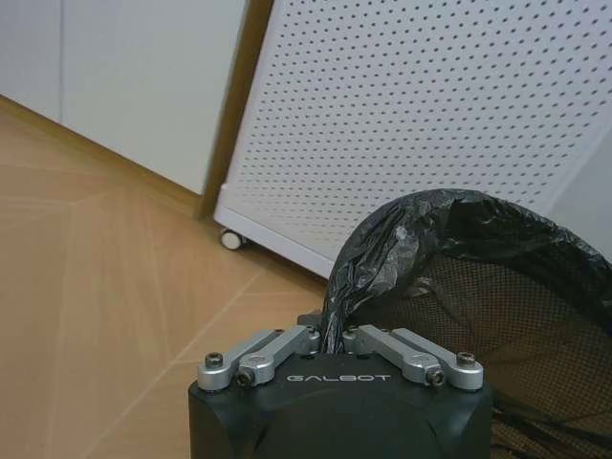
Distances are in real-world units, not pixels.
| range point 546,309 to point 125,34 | 853 mm. |
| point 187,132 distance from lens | 782 mm. |
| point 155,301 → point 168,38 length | 499 mm. |
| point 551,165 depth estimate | 561 mm. |
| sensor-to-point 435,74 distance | 567 mm. |
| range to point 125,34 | 751 mm. |
